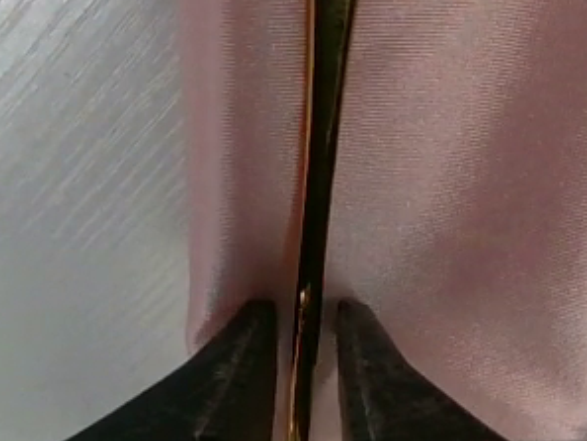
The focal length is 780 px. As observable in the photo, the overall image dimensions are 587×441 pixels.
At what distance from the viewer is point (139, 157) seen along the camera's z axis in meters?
0.14

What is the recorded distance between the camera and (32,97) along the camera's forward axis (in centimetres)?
13.0

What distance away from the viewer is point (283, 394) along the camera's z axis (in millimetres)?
158

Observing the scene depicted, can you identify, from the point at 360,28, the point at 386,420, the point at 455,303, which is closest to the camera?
the point at 386,420

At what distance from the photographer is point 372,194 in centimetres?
14.1

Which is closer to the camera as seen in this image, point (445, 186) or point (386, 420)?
point (386, 420)

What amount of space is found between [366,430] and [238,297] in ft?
0.22

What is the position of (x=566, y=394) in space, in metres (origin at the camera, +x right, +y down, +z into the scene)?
(0.059, 0.037, 0.162)

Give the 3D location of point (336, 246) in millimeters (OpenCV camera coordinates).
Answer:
(8, 5, 145)

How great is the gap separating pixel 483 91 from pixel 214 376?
0.07m

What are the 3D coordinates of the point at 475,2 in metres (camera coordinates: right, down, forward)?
(0.030, -0.035, 0.125)

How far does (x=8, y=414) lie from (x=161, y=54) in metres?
0.09

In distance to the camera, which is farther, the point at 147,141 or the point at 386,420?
the point at 147,141

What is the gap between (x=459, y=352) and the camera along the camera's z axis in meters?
0.16

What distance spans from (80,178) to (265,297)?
0.04m

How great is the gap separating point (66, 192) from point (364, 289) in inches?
2.29

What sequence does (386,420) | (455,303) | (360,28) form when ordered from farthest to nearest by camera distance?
(455,303)
(360,28)
(386,420)

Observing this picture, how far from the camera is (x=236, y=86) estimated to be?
0.13 meters

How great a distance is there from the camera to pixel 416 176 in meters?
0.14

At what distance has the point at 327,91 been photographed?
0.425ft

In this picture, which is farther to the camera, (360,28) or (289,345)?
(289,345)

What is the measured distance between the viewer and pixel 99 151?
0.446 feet

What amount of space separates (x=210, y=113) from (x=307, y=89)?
0.02 meters
